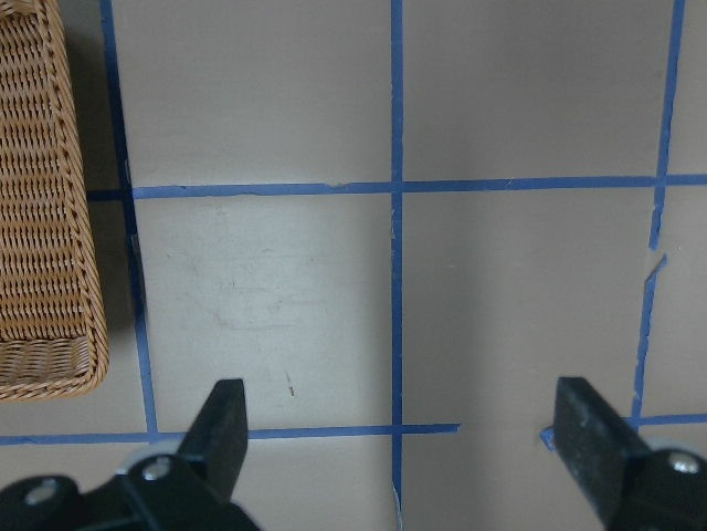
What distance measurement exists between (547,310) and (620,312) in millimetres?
71

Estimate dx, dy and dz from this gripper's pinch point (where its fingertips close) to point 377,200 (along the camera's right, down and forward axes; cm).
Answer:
(0.2, -9.5, 30.3)

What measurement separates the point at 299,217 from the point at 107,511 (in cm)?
37.9

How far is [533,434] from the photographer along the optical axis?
1.695ft

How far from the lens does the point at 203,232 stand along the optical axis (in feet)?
1.522

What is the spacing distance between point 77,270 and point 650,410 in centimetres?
54.4

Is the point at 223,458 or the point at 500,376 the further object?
the point at 500,376

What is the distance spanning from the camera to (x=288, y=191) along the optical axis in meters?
0.458

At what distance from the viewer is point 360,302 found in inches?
18.98

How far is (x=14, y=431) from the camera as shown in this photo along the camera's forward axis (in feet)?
1.640

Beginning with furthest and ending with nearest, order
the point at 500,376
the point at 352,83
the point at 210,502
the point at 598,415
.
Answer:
1. the point at 500,376
2. the point at 352,83
3. the point at 598,415
4. the point at 210,502

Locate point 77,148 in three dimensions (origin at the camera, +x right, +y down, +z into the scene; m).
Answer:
(-0.214, -0.086, 0.388)

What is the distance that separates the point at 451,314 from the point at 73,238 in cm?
32.8

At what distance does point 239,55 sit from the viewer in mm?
433

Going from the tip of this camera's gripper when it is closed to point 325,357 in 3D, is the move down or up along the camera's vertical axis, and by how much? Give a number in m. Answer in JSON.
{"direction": "down", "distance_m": 0.051}

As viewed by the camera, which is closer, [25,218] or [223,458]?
[223,458]

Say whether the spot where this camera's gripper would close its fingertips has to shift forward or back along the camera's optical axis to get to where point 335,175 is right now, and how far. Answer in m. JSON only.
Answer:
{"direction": "forward", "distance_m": 0.297}

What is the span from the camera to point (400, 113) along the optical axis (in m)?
0.447

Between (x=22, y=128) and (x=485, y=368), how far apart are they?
1.511 ft

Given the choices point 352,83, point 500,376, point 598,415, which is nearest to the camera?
point 598,415

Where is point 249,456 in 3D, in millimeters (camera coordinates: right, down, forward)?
(-113, 191, 513)

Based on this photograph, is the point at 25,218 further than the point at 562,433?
Yes

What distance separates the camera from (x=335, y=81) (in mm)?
440

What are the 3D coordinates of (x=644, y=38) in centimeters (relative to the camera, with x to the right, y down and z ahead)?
(24.1, -19.3, 44.0)

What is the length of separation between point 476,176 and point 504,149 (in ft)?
0.108

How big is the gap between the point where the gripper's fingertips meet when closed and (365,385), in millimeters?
350

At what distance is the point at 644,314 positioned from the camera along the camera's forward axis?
0.493m
